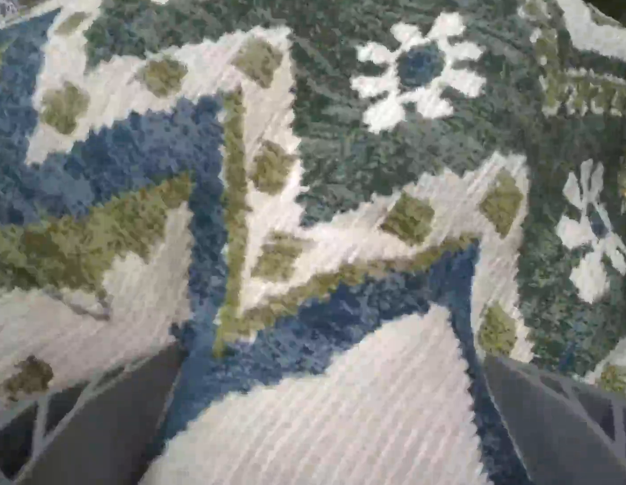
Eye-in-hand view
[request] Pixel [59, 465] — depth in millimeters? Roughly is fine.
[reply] 67
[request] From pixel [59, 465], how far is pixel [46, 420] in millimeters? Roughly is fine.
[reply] 10
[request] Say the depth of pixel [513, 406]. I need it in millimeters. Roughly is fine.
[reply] 90
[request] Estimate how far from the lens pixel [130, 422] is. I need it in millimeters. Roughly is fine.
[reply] 86
